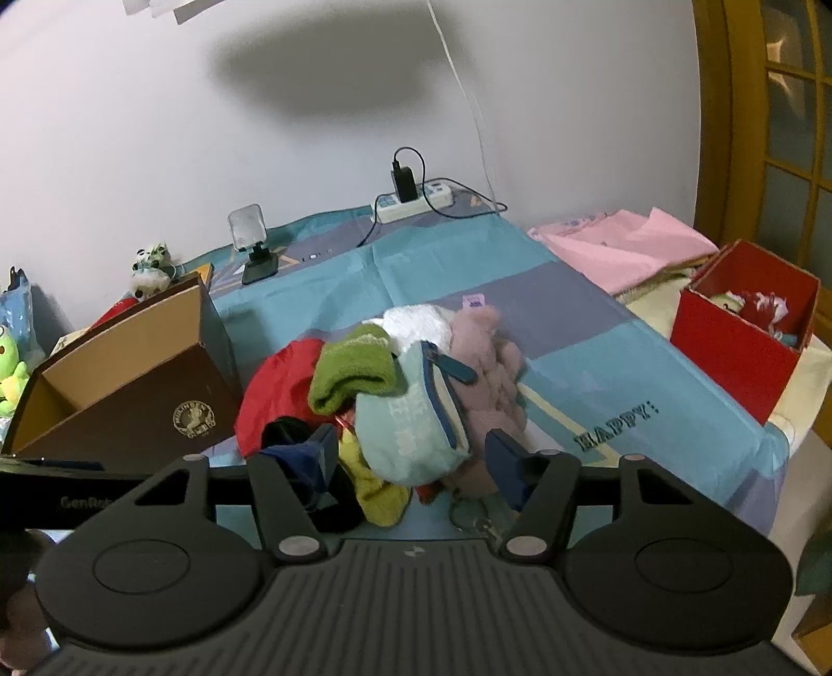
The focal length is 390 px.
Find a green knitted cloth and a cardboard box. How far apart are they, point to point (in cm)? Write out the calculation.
Green knitted cloth: at (353, 364), depth ≈ 25.3 cm
Cardboard box: at (145, 390), depth ≈ 28.1 cm
Gap across the image ≈ 20.1 cm
Depth gap = 28.1 − 25.3 = 2.8 cm
Total distance = √(gap across the image² + depth gap²) = √(20.1² + 2.8²) = 20.3 cm
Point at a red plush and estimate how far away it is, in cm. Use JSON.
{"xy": [278, 388], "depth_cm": 30.6}
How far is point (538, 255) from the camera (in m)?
0.53
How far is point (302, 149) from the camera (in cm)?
68.0
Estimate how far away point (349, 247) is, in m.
0.67
